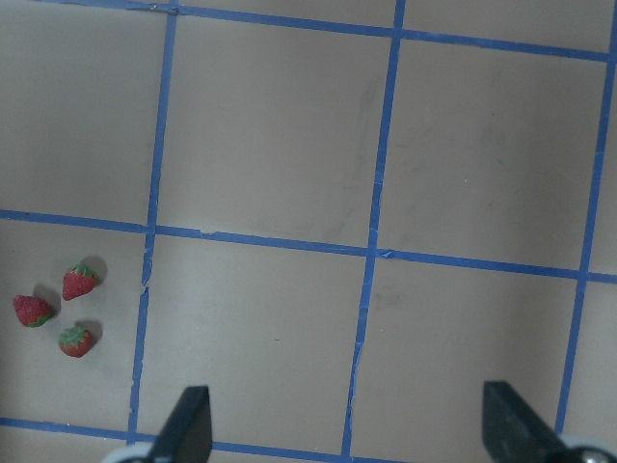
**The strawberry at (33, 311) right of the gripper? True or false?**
false

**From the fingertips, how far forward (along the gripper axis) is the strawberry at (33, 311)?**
302mm

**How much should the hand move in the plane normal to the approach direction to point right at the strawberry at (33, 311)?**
left by 307mm / down by 57mm

